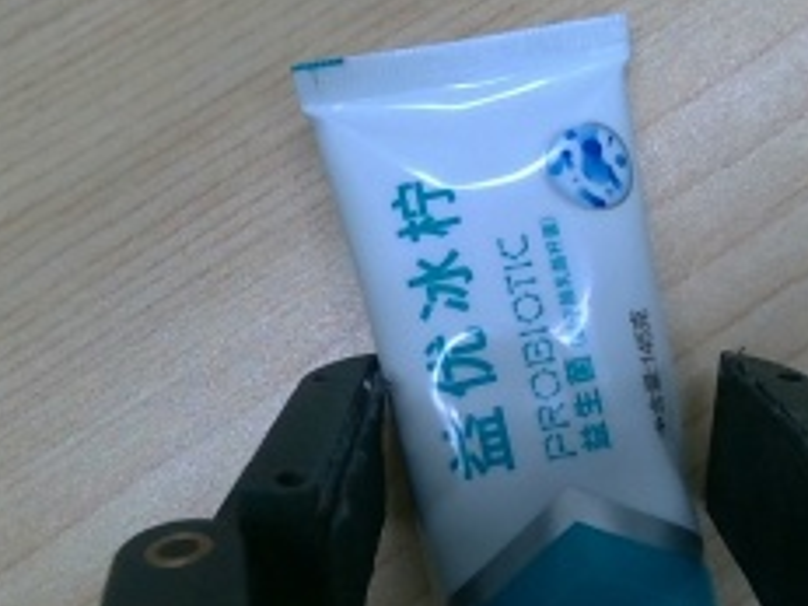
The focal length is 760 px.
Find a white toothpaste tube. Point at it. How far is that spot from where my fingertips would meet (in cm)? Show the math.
Where the fingertips would meet: at (533, 422), depth ~ 11.4 cm
White toothpaste tube: at (477, 131), depth ~ 10.0 cm
Forward = object depth - fingertip depth = 10.0 - 11.4 = -1.4 cm
Right of the fingertips ~ -0.8 cm
Down from the fingertips ~ -3.9 cm
Total distance = sqrt(forward**2 + right**2 + down**2) = sqrt((-1.4)**2 + (-0.8)**2 + (-3.9)**2) = 4.2 cm
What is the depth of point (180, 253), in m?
0.11
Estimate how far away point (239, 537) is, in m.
0.07
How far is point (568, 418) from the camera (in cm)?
9.3
